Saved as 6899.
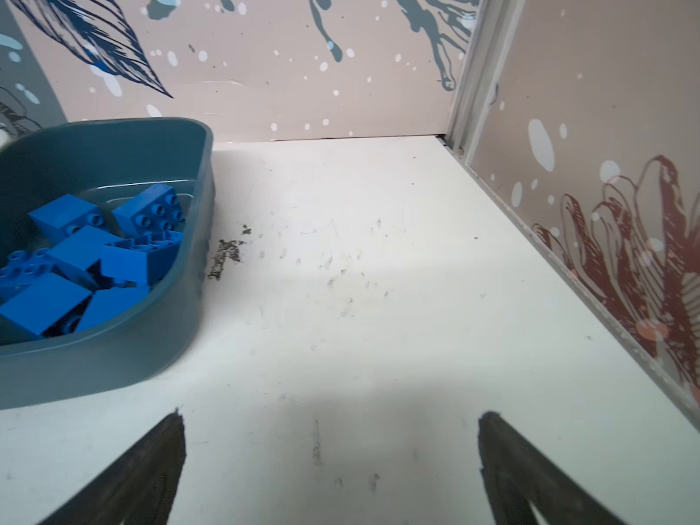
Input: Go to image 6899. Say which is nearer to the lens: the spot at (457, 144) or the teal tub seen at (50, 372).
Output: The teal tub seen at (50, 372)
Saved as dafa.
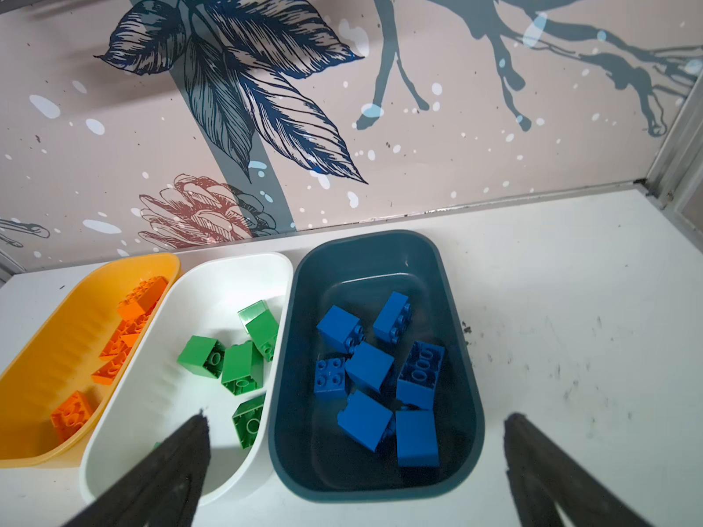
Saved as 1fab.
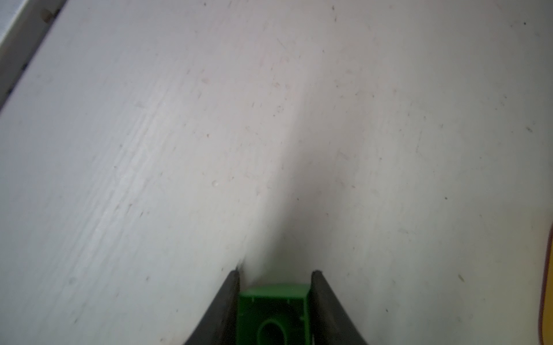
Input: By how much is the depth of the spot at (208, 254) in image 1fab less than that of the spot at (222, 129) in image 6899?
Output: 32.5 cm
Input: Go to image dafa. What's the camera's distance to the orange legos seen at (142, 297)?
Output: 40.2 cm
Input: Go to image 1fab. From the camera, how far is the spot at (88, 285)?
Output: 8.4 cm
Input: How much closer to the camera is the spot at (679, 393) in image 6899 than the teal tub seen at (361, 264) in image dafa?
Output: 13.2 cm
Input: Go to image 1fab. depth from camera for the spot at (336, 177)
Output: 12.2 cm
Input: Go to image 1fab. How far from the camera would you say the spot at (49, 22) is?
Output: 8.5 cm
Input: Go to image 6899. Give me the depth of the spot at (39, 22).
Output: 31.4 cm
